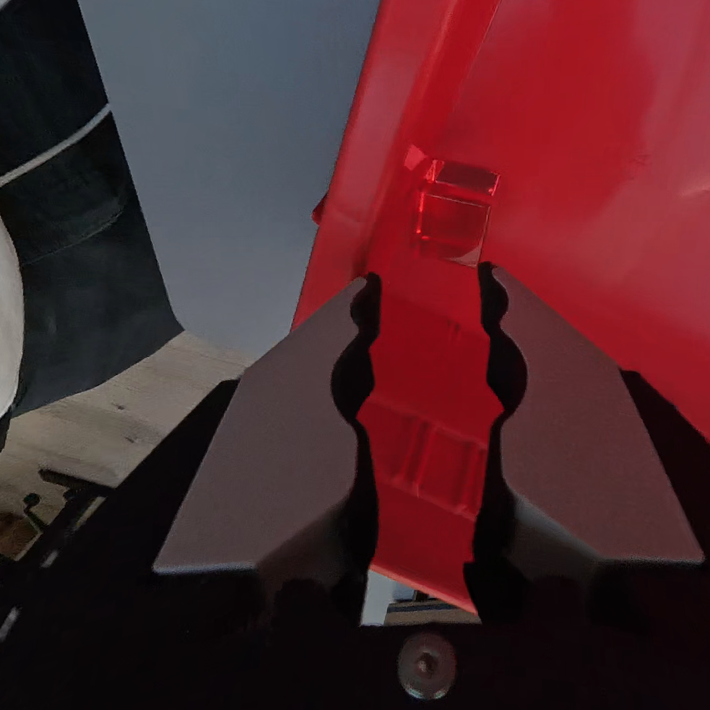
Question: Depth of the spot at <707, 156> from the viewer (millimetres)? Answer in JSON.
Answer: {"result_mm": 130}

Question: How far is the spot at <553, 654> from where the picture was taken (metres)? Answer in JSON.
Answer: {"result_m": 0.051}

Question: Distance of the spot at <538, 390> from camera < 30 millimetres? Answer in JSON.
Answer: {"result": false}

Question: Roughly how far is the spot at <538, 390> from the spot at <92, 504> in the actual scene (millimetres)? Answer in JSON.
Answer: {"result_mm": 3082}

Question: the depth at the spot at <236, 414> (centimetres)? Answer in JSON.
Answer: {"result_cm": 9.2}

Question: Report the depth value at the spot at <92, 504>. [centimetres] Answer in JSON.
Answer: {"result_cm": 279.8}

